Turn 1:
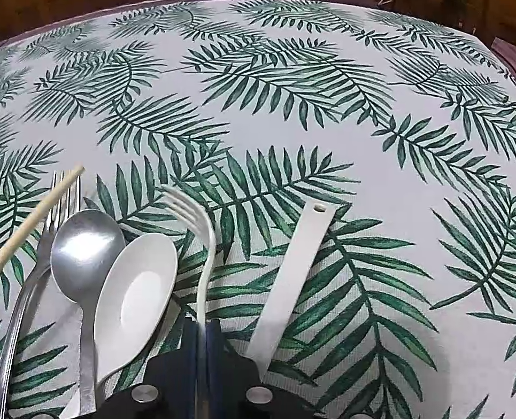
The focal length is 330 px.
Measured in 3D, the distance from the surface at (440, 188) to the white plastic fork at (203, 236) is 14.8 cm.
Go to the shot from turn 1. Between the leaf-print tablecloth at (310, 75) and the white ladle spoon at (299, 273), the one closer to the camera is the white ladle spoon.
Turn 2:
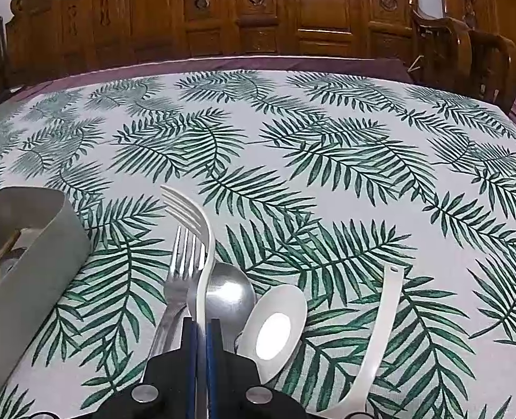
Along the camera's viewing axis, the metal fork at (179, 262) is 23.5 cm out.
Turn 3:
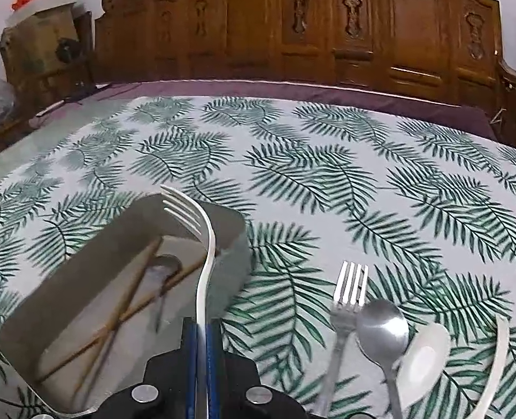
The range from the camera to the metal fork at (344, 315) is 24.7 cm.
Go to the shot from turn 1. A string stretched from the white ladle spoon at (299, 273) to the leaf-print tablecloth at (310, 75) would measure 19.9 cm.
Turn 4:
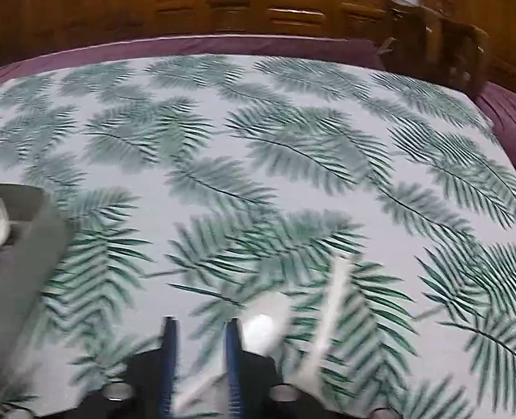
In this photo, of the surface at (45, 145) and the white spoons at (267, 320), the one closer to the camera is the white spoons at (267, 320).
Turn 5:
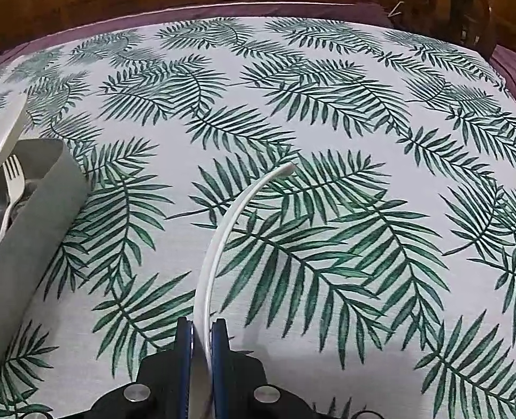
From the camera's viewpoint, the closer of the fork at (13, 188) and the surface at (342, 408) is the surface at (342, 408).
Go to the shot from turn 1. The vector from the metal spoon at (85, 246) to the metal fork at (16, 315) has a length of 5.8 cm.
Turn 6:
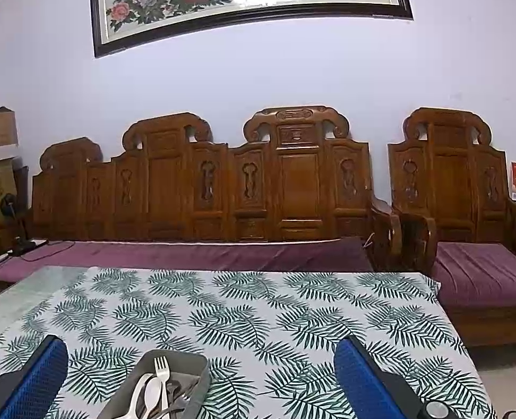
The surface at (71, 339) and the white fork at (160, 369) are 28.9 cm apart.
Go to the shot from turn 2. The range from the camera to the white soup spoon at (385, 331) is 16.8 cm.
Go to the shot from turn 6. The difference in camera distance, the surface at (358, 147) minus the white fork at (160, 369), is 103.7 cm.
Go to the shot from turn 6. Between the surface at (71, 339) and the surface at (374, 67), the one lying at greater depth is the surface at (374, 67).
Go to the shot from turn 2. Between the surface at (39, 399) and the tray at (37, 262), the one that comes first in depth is the surface at (39, 399).
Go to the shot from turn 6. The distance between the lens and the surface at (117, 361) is 57.2 cm.
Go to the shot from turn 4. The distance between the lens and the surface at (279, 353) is 20.2 cm.
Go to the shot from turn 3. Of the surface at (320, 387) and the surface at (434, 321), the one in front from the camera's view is the surface at (320, 387).
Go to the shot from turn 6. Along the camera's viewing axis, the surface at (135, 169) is 175.9 cm out.
